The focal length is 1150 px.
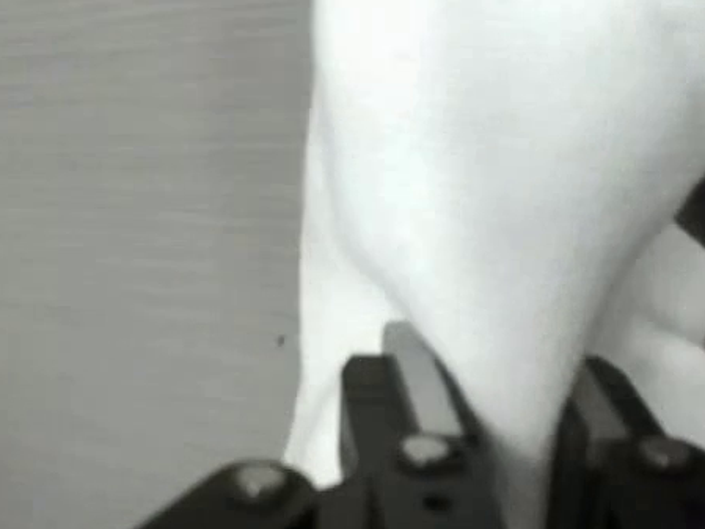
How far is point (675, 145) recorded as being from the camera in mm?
151

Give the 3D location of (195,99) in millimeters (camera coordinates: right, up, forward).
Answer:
(-49, 51, 353)

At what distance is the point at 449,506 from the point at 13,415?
0.394 m

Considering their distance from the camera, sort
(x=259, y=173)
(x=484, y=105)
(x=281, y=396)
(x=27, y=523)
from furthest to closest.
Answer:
(x=27, y=523), (x=281, y=396), (x=259, y=173), (x=484, y=105)

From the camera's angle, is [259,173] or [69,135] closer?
[259,173]

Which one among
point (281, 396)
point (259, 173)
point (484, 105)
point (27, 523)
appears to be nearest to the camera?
point (484, 105)

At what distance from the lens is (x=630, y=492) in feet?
0.413

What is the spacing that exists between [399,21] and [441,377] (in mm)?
46

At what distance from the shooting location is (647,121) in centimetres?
14.8

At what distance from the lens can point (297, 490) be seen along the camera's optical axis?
0.117 m

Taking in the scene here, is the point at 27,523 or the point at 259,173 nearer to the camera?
the point at 259,173

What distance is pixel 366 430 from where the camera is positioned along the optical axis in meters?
0.139

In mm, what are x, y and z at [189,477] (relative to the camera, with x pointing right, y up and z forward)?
(-62, -80, 427)

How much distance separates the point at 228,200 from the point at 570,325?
0.726 feet

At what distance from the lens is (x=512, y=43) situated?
0.146 m

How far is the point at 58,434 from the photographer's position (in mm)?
466

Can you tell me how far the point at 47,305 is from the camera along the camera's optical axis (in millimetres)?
436

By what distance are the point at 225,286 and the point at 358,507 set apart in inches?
10.10

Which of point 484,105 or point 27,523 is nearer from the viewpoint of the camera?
point 484,105

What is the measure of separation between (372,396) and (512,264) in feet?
0.081

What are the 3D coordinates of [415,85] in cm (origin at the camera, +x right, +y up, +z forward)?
(0.8, 2.3, 14.8)

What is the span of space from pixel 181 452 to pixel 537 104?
305 mm

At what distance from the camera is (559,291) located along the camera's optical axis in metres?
0.152
